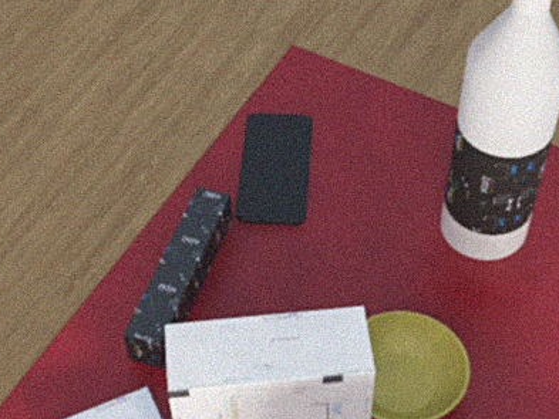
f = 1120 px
Relative to the camera, the bottle at (x=505, y=125) sits at a depth of 97.1cm.
The distance between the lens and pixel (x=542, y=293) is 109.5cm.
Pixel (x=107, y=230) is at a depth of 234.9cm.
